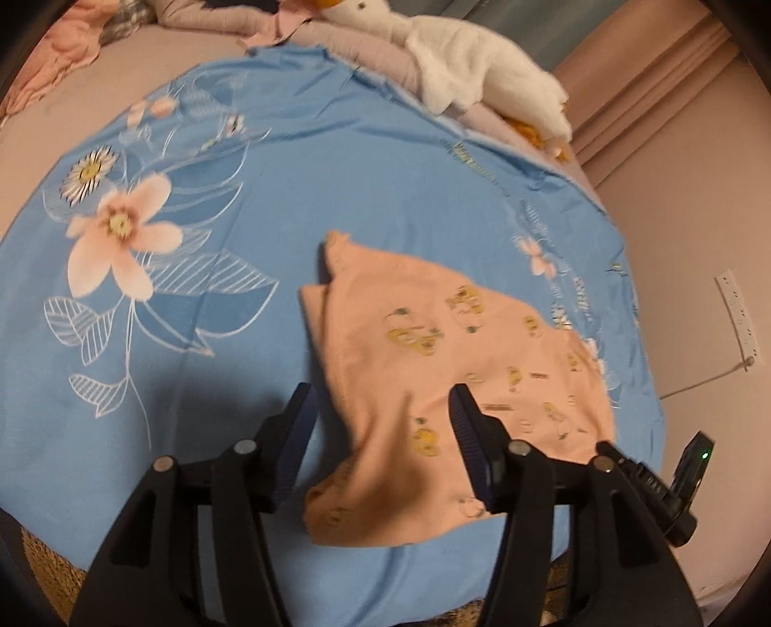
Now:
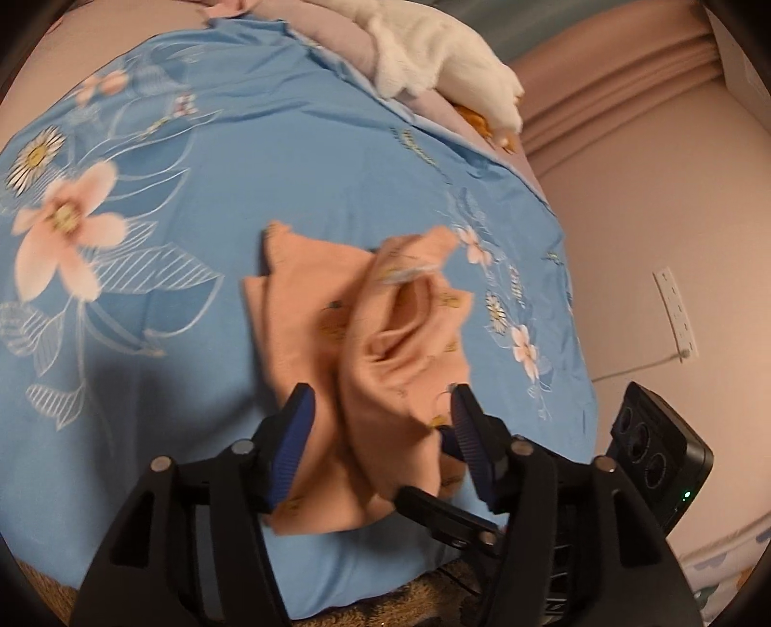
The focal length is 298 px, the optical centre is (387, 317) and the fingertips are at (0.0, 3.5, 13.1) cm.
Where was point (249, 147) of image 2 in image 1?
[303, 163]
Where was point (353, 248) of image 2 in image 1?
[415, 258]
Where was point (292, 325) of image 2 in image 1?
[352, 332]
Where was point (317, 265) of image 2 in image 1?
[378, 274]
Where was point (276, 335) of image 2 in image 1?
[336, 341]
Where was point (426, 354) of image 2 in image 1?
[493, 362]
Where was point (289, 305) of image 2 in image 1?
[350, 312]
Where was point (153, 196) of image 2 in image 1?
[209, 207]
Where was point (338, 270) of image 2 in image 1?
[400, 280]
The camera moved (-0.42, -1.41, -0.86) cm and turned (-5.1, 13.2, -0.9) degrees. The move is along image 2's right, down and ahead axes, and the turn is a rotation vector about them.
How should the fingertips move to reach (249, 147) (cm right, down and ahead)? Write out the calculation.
Match in image 1: (303, 163)
Lens distortion: too large to triangulate
Depth by eye ≈ 22.3 cm
Right of the camera ≈ -12.9 cm
Down from the camera ≈ -15.8 cm
Offset = (right, down, depth) − fingertips = (-12.9, -15.8, 22.3) − (0.0, 3.5, 13.1) = (-12.9, -19.3, 9.2) cm
Would the fingertips close on that exact spot? no
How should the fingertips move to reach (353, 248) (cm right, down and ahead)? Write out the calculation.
Match in image 1: (415, 258)
Lens distortion: small
Corrected for the turn = (415, 258) rotated by (5.1, -13.2, 0.9) degrees = (347, 229)
Parallax in y = 229 − 248 = -19 px
Pixels from centre = 229 − 317 = -88 px
Depth = (focal length × move down − pixels from centre × move ahead) / parallax = (298 × (-1.41) − (-88) × (-0.86)) / (-19) = (-420.18 − 75.68) / (-19) = -495.86 / (-19) = 26.1 cm
Right of the camera = (x − centre x) × depth / focal length = (353 − 387) × 26.1 / 298 = -3.0 cm
Down from the camera = (y − centre y) × depth / focal length = (248 − 317) × 26.1 / 298 = -6.0 cm
Offset = (right, down, depth) − fingertips = (-3.0, -6.0, 26.1) − (0.0, 3.5, 13.1) = (-3.0, -9.5, 13.0) cm
Would the fingertips close on that exact spot? no
